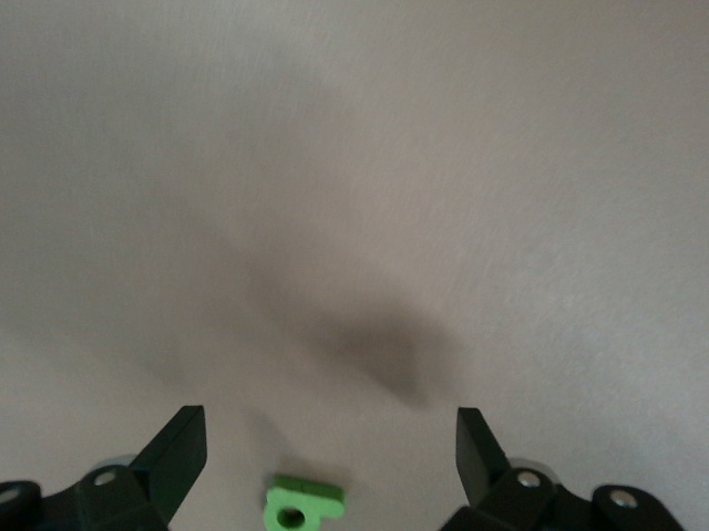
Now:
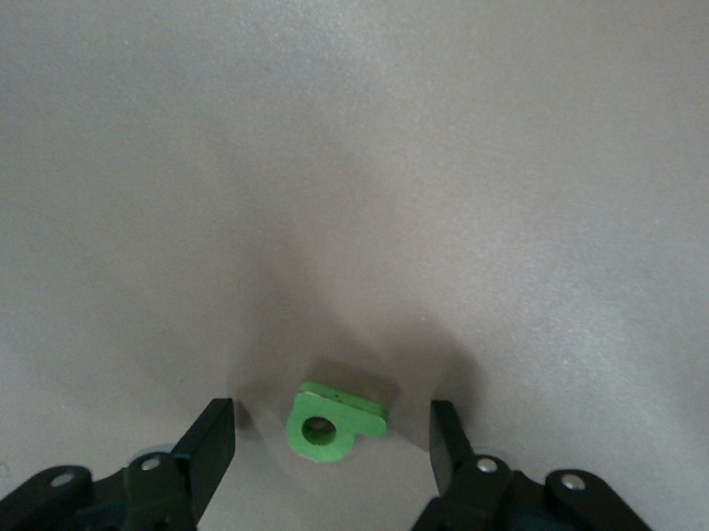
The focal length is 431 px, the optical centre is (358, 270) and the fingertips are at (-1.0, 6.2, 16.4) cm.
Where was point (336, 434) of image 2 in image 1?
[304, 519]
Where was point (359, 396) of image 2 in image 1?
[320, 485]
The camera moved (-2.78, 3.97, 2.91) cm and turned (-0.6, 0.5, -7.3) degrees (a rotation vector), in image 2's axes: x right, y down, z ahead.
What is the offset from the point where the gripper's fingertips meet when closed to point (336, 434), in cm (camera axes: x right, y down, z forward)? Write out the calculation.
Match in image 1: (304, 519)
Lens distortion: small
With the camera's turn undone = (304, 519) rotated by (0.6, -0.5, 7.3) degrees = (270, 504)
Shift in y = 504 − 434 = 70 px
Pixels from centre = 504 − 270 = 234 px
Depth = (focal length × move down − pixels from centre × move ahead) ÷ shift = (431 × 3.97 − 234 × 2.91) ÷ 70 = (1711.07 − 680.94) ÷ 70 = 1030.13 ÷ 70 = 14.7 cm
Right of the camera = (x − centre x) × depth ÷ focal length = (336 − 358) × 14.7 ÷ 431 = -0.8 cm
Down from the camera = (y − centre y) × depth ÷ focal length = (434 − 270) × 14.7 ÷ 431 = 5.6 cm
Offset = (right, down, depth) − fingertips = (-0.8, 5.6, 14.7) − (-1.0, 6.2, 16.4) = (0.2, -0.6, -1.7) cm
Is that point where the fingertips would close? yes
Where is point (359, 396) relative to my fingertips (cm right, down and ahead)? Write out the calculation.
Match in image 1: (320, 485)
Lens distortion: small
With the camera's turn undone = (320, 485) rotated by (0.6, -0.5, 7.3) degrees = (290, 473)
Shift in y = 473 − 396 = 77 px
Pixels from centre = 473 − 270 = 203 px
Depth = (focal length × move down − pixels from centre × move ahead) ÷ shift = (431 × 3.97 − 203 × 2.91) ÷ 77 = (1711.07 − 590.73) ÷ 77 = 1120.34 ÷ 77 = 14.5 cm
Right of the camera = (x − centre x) × depth ÷ focal length = (359 − 358) × 14.5 ÷ 431 = 0.0 cm
Down from the camera = (y − centre y) × depth ÷ focal length = (396 − 270) × 14.5 ÷ 431 = 4.2 cm
Offset = (right, down, depth) − fingertips = (0.0, 4.2, 14.5) − (-1.0, 6.2, 16.4) = (1.0, -2.0, -1.9) cm
Is that point where the fingertips would close? no
